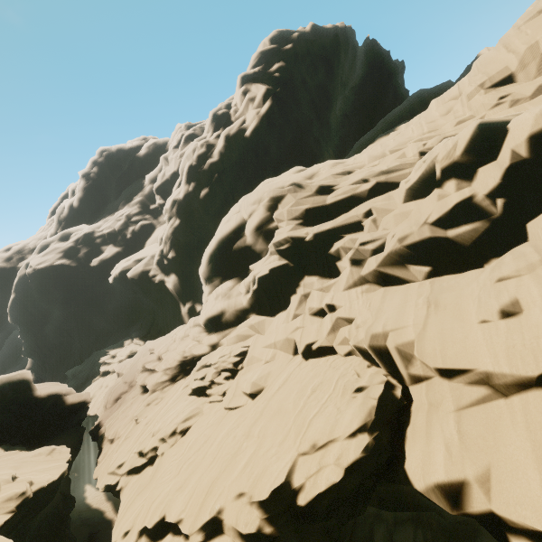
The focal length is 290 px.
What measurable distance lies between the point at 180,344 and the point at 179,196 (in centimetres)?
2648

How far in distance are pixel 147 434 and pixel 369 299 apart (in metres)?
15.4

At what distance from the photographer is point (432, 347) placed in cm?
868

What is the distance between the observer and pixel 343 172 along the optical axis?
794 inches

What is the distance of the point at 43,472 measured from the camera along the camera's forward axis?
14180 millimetres

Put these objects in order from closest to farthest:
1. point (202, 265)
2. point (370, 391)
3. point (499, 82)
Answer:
point (370, 391) → point (499, 82) → point (202, 265)

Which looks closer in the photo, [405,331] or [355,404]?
[355,404]

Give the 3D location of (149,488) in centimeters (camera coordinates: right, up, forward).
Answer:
(-567, -1011, 1360)

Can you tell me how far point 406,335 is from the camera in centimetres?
967

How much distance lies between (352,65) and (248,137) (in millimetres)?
25271

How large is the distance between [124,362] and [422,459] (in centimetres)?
3606

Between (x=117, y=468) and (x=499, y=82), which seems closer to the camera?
(x=117, y=468)

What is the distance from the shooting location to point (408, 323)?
9.94 m

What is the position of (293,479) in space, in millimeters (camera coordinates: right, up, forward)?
(600, -5677, 8017)

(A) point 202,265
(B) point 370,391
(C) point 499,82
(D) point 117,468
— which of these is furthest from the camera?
(A) point 202,265

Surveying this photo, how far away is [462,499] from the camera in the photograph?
6.55 m

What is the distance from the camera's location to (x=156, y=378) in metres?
23.0

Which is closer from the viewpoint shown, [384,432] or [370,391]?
[384,432]

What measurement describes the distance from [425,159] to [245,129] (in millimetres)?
31379

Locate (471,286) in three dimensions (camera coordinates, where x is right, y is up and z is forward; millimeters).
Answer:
(6495, -503, 9487)

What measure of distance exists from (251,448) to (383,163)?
18.3 m

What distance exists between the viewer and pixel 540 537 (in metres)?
5.55

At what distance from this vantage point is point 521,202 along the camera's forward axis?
10045mm
